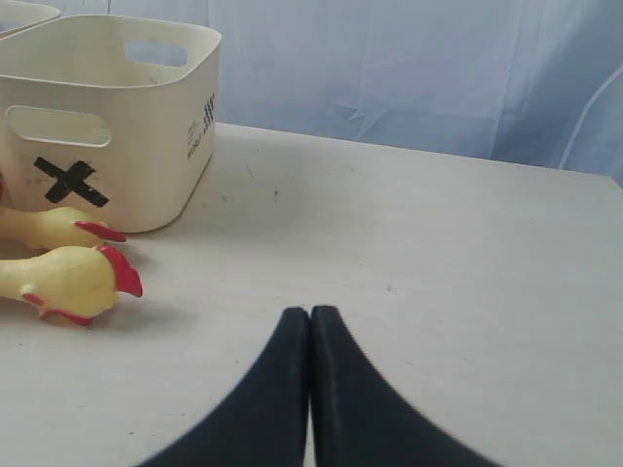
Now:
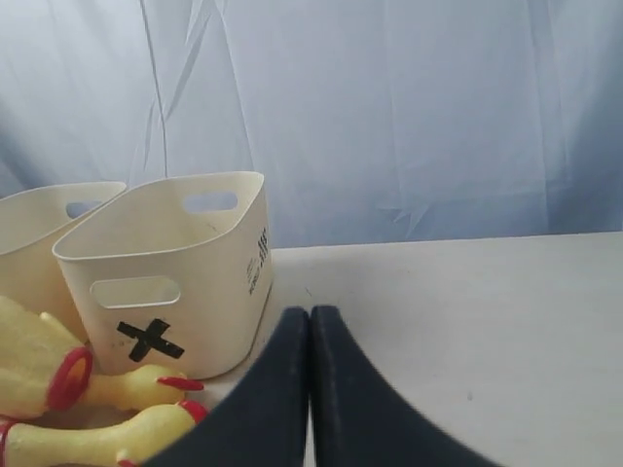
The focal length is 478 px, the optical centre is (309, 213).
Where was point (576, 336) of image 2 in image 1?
[496, 253]
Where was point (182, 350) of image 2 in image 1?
[106, 200]
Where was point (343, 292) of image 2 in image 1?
[284, 177]
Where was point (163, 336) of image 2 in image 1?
[86, 180]
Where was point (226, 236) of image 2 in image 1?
[171, 86]
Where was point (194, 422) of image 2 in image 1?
[111, 268]
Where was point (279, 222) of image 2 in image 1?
[228, 96]
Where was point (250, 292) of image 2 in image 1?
[189, 156]
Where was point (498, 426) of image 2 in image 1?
[409, 318]
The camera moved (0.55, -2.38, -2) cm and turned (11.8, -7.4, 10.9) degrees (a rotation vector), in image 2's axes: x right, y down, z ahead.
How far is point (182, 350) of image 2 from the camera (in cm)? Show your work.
Same point in image 1: (106, 200)
Lens distortion: small
With the camera's turn undone = (106, 200) rotated by (-11.8, 7.4, -10.9) degrees = (182, 330)
Disparity in y = 330 - 350 = -20 px
Pixels from centre = 330 - 213 = 117 px
Depth = (focal length * move down - pixels from centre * move ahead) / disparity = (478 * (-2.38) - 117 * (-2)) / (-20) = (-1137.64 - (-234)) / (-20) = -903.64 / (-20) = 45.2 cm
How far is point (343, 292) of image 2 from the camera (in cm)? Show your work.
Same point in image 1: (284, 177)
Lens distortion: small
With the camera's turn undone = (284, 177) rotated by (-11.8, 7.4, -10.9) degrees = (349, 275)
Disparity in y = 275 - 292 = -17 px
Pixels from centre = 275 - 213 = 62 px
Depth = (focal length * move down - pixels from centre * move ahead) / disparity = (478 * (-2.38) - 62 * (-2)) / (-17) = (-1137.64 - (-124)) / (-17) = -1013.64 / (-17) = 59.6 cm
